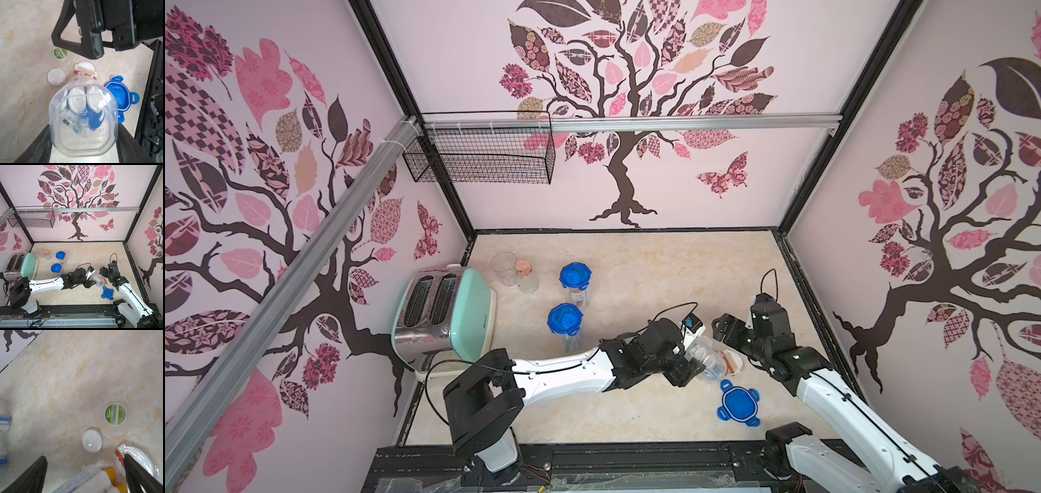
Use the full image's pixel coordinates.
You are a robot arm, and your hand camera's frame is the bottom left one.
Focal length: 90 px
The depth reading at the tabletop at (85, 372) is 26.0 cm.
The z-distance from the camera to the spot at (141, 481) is 6.8 cm.
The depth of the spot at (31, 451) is 30.9 cm.
